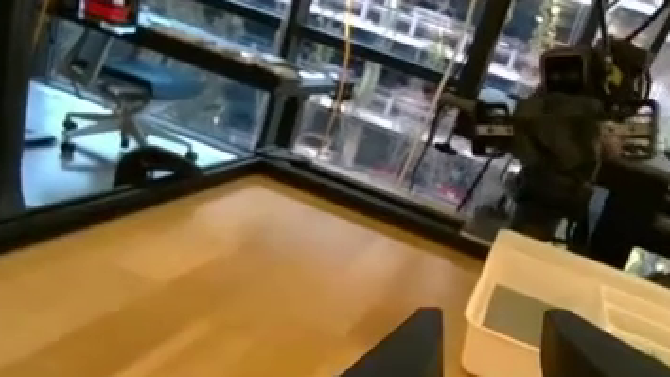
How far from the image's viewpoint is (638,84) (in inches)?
23.13

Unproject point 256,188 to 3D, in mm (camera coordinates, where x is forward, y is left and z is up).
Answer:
(779, 93, -1)

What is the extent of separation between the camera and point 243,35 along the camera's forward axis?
3680mm

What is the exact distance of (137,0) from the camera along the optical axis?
8.055 feet

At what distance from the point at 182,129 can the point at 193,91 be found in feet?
1.35

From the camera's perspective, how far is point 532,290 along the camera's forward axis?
2.143 ft

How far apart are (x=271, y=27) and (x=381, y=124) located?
2.694ft

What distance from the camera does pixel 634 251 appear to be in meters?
1.03

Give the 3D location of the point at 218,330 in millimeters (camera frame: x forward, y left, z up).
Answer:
(449, 82, -102)

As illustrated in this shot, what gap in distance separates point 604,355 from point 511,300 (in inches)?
23.07

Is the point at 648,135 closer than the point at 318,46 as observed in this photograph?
Yes

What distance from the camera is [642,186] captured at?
3.266 feet

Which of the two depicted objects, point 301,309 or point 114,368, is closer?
point 114,368

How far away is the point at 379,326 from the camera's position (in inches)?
20.29

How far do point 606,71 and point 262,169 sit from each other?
1.466 feet

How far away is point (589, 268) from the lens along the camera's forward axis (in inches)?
25.91

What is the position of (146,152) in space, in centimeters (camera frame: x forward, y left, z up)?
(67.9, 19.3, 3.6)

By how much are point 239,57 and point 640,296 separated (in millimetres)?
1755

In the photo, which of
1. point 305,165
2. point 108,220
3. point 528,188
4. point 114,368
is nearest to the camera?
point 114,368

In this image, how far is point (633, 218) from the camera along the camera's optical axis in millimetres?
1013

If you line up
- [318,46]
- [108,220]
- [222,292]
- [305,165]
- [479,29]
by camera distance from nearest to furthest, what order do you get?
[222,292]
[108,220]
[305,165]
[479,29]
[318,46]

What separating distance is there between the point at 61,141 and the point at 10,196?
1.13 meters

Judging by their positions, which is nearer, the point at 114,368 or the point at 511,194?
the point at 114,368
